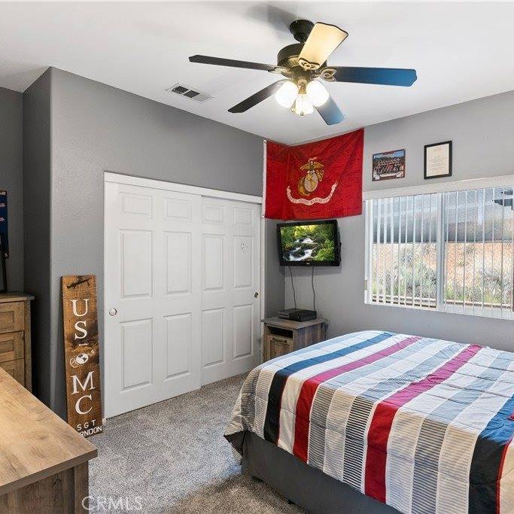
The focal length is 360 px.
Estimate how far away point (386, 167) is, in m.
3.717
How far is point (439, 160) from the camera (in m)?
3.390
